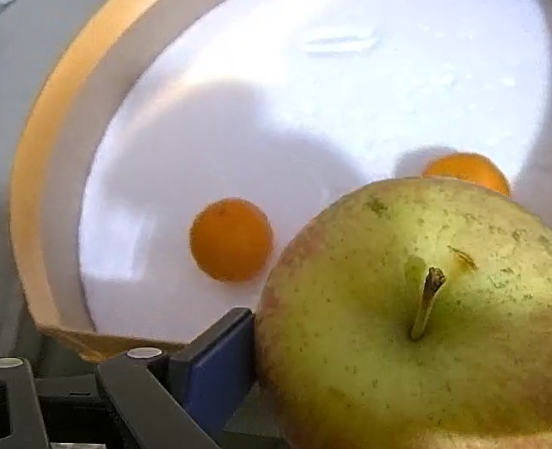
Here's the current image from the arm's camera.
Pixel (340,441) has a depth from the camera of 4.4 in.
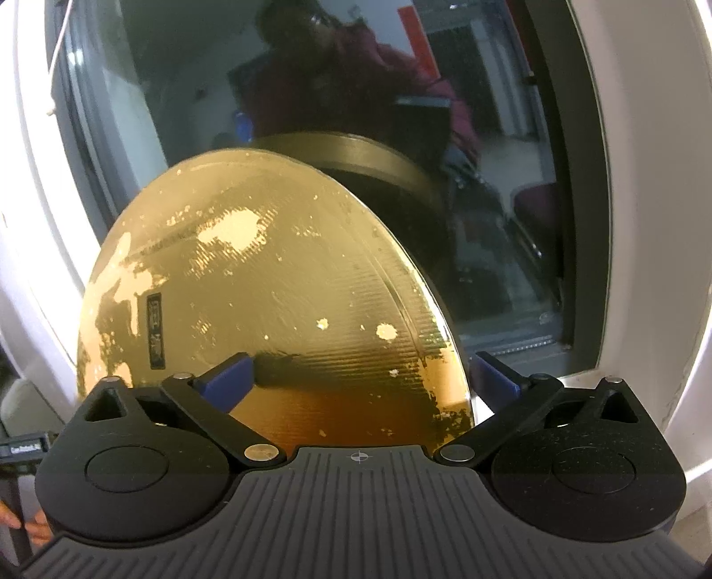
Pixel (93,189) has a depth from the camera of 10.4 in.
